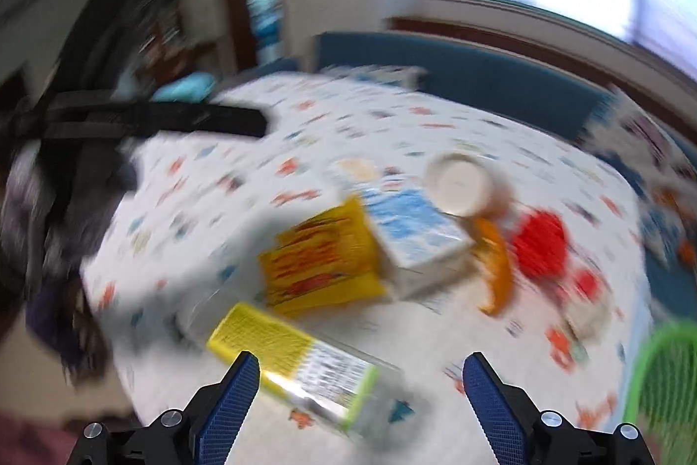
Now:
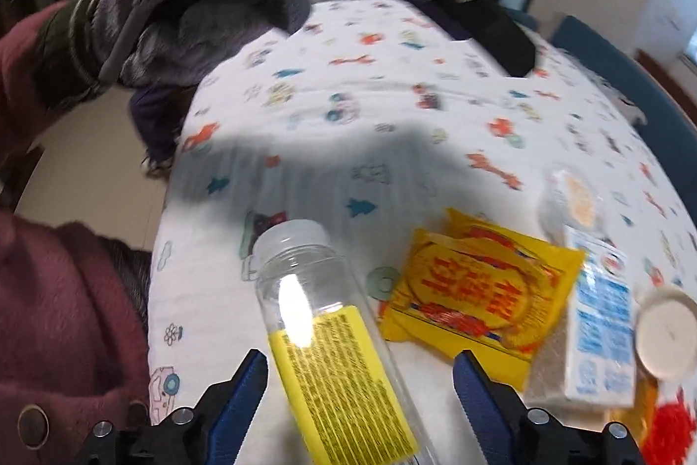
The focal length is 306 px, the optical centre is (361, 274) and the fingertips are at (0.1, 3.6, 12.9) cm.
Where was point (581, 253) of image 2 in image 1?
[357, 197]
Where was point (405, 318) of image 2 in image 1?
[286, 303]
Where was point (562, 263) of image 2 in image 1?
[348, 210]
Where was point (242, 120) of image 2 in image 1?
[126, 272]
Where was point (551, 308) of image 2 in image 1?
[359, 235]
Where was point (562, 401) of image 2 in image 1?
[412, 274]
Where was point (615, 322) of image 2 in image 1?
[417, 212]
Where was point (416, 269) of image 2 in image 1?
[270, 275]
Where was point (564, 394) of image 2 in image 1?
[404, 268]
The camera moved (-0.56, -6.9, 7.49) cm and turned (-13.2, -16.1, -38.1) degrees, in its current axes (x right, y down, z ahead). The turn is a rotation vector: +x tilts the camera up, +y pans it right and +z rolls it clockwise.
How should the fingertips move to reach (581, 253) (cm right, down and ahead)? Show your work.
Same point in image 1: (357, 197)
Lens distortion: large, but it has little effect on this depth
With the camera's turn undone = (357, 197) rotated by (13.2, 16.1, 38.1) degrees = (525, 161)
Disparity in y = 161 − 253 = -92 px
Pixels from centre = 161 − 274 = -113 px
Depth = (focal length × move down − pixels from centre × move ahead) ÷ disparity = (306 × (-6.9) − (-113) × 7.49) ÷ (-92) = (-2111.4 − (-846.37)) ÷ (-92) = -1265.03 ÷ (-92) = 13.8 cm
Right of the camera ≈ 12.3 cm
Down from the camera ≈ -1.2 cm
Offset = (right, down, depth) − fingertips = (12.3, -1.2, 13.8) − (0.1, 3.6, 12.9) = (12.2, -4.8, 0.9) cm
Is that point where the fingertips would close? no
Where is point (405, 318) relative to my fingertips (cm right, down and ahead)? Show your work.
Same point in image 1: (286, 303)
Lens distortion: small
With the camera's turn undone = (286, 303) rotated by (13.2, 16.1, 38.1) degrees = (388, 213)
Disparity in y = 213 − 318 = -105 px
Pixels from centre = 213 − 274 = -61 px
Depth = (focal length × move down − pixels from centre × move ahead) ÷ disparity = (306 × (-6.9) − (-61) × 7.49) ÷ (-105) = (-2111.4 − (-456.89)) ÷ (-105) = -1654.51 ÷ (-105) = 15.8 cm
Right of the camera = (x − centre x) × depth ÷ focal length = (405 − 361) × 15.8 ÷ 306 = 2.3 cm
Down from the camera = (y − centre y) × depth ÷ focal length = (318 − 274) × 15.8 ÷ 306 = 2.3 cm
Offset = (right, down, depth) − fingertips = (2.3, 2.3, 15.8) − (0.1, 3.6, 12.9) = (2.2, -1.3, 2.9) cm
Is that point where the fingertips would close? no
